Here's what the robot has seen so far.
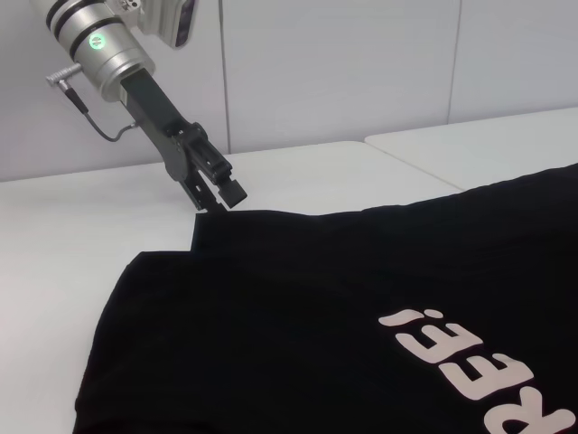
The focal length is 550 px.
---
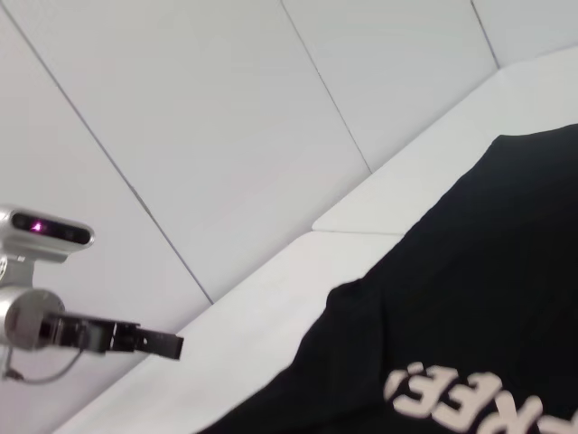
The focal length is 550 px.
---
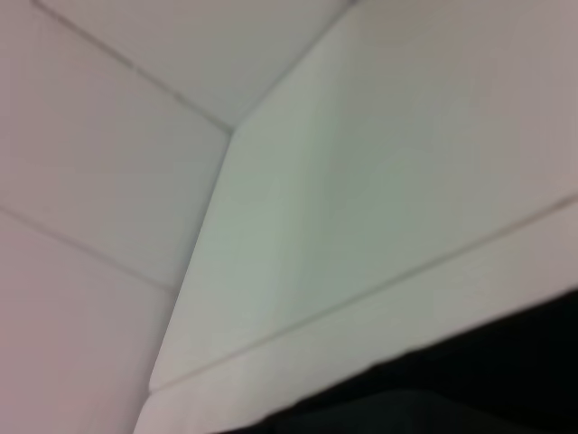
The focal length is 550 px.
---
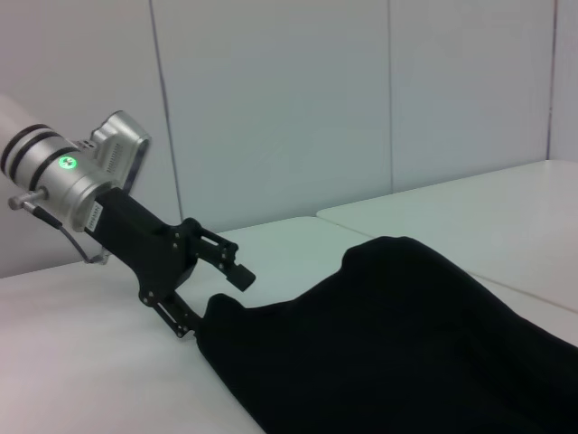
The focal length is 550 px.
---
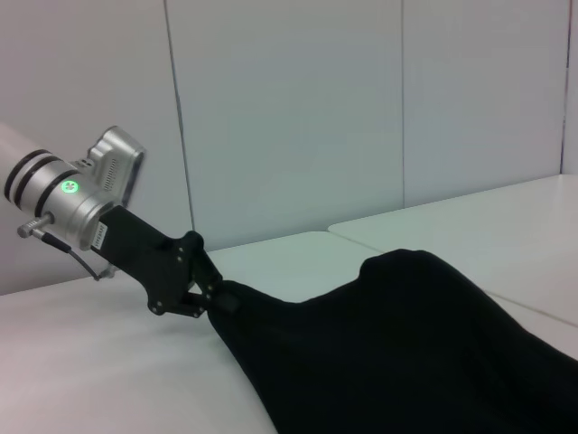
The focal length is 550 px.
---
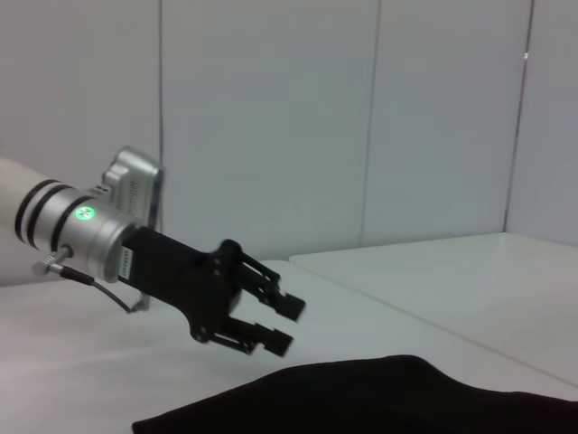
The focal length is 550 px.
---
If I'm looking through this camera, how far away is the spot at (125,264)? Around 0.446 m.
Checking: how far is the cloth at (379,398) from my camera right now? It's 0.450 m away.
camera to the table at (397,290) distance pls Around 0.773 m.
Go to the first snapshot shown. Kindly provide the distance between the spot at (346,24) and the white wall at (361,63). Somewhere around 0.064 m.
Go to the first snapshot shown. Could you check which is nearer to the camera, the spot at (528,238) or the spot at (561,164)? The spot at (528,238), by the look of it.
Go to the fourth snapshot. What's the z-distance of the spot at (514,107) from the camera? The spot at (514,107) sits about 1.079 m away.
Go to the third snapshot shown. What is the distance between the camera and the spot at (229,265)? About 0.838 m from the camera.
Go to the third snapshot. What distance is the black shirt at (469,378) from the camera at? About 0.357 m from the camera.
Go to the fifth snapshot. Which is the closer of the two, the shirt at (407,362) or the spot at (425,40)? The nearer one is the shirt at (407,362).
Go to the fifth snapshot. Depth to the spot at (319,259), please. That's 0.736 m.
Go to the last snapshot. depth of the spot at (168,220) 0.830 m.
